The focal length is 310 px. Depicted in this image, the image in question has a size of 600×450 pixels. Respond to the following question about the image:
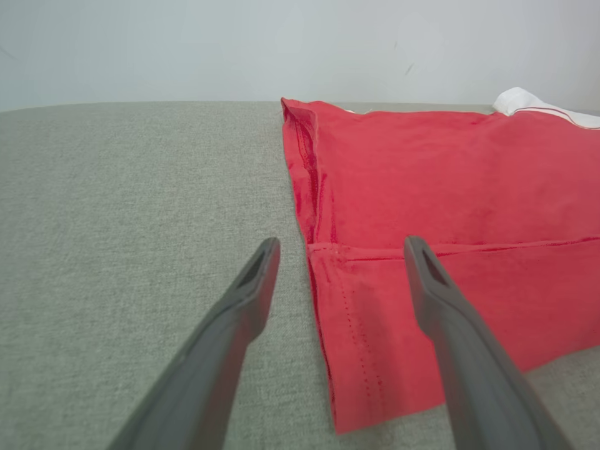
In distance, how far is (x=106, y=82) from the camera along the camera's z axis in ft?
1.569

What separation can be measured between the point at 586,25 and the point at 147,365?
79.8 cm

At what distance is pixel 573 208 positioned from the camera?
209 millimetres

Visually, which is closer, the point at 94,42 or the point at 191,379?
the point at 191,379

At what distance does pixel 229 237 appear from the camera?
0.594 feet

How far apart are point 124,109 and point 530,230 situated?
37.7cm

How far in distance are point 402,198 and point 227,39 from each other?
394mm

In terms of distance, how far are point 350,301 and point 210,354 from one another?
0.293 ft

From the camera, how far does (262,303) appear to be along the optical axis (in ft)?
0.298

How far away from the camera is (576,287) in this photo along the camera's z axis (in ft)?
0.493

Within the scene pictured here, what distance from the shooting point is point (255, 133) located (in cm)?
27.7

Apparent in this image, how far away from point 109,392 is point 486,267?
0.192 m

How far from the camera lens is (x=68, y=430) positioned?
4.62 inches

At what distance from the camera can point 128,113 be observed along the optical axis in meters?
0.314

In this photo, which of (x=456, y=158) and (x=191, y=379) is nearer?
(x=191, y=379)

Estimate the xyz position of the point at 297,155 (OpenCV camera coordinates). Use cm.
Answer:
(-0.2, -5.4, 23.8)

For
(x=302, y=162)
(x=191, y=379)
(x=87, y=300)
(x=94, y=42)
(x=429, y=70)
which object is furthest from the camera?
(x=429, y=70)

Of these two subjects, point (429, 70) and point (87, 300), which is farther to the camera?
point (429, 70)

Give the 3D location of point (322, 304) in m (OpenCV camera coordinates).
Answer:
(0.011, 0.038, 0.144)

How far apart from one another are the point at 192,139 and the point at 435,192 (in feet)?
0.660

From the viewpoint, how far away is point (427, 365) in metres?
0.127

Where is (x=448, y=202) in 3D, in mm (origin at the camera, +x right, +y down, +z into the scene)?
(108, -17, 210)

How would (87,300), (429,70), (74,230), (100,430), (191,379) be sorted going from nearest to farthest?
(191,379) → (100,430) → (87,300) → (74,230) → (429,70)
